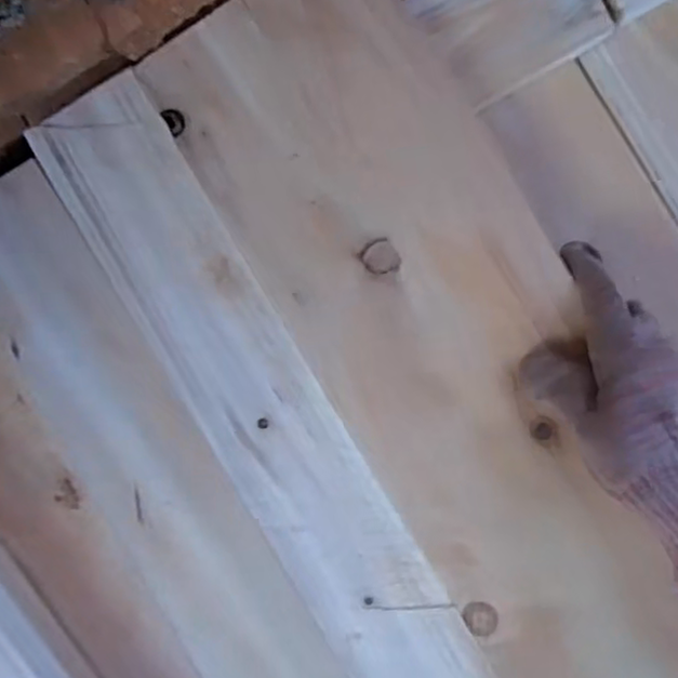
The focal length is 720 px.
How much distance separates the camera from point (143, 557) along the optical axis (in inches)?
16.74

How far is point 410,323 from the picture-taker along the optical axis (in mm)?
387

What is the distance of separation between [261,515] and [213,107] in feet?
0.739

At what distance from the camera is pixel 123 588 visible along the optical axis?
0.428 m

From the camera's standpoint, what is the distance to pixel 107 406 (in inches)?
16.55

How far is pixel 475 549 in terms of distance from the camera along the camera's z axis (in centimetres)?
39.2

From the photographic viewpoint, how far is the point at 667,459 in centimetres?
31.1

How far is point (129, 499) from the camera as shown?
0.423 m

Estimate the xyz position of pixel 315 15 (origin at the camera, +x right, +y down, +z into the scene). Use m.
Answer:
(-0.012, -0.174, 0.378)

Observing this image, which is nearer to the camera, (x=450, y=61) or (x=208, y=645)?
(x=450, y=61)

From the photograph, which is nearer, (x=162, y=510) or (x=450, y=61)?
(x=450, y=61)

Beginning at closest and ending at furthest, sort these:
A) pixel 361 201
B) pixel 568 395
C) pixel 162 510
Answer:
pixel 568 395
pixel 361 201
pixel 162 510

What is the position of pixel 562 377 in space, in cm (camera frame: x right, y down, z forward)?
(11.1, 1.9, 35.1)

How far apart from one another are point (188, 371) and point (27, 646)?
162 mm

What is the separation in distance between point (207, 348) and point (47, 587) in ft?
0.523

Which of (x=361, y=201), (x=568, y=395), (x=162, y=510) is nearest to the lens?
(x=568, y=395)

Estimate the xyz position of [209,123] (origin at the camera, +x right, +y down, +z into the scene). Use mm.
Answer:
(-70, -118, 396)

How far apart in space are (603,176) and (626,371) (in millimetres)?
132

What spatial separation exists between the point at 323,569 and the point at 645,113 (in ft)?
1.030

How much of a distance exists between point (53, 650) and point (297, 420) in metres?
0.181

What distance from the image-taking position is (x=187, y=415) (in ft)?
1.362

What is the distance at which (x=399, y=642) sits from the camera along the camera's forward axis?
40.9 centimetres

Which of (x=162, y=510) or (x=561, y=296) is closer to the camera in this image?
(x=561, y=296)
